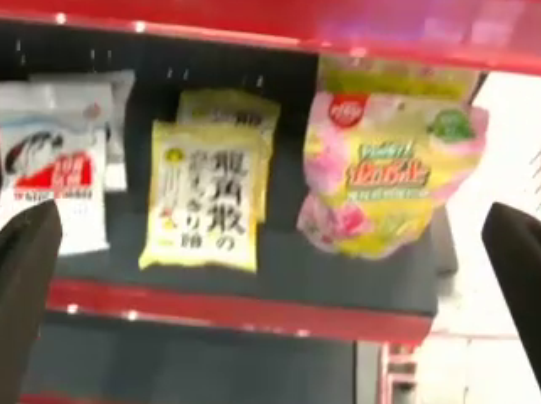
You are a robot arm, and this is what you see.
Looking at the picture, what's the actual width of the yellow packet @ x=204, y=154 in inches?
about 5.0 inches
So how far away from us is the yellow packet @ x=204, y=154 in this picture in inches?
about 26.1 inches
